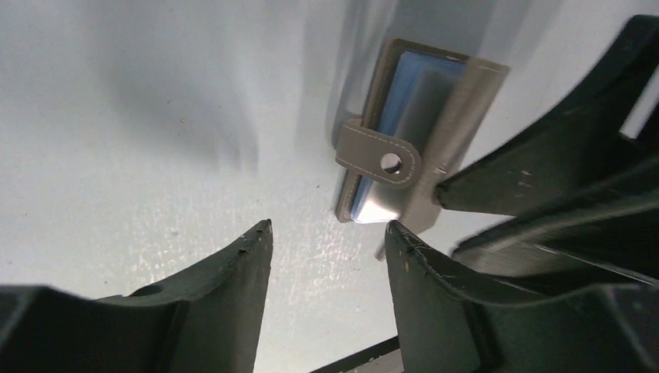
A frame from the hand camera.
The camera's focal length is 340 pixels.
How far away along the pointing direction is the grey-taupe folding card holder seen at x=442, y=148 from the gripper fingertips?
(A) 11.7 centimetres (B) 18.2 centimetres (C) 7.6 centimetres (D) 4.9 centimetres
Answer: (D) 4.9 centimetres
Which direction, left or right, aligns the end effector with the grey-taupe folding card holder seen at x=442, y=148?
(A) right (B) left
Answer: (A) right
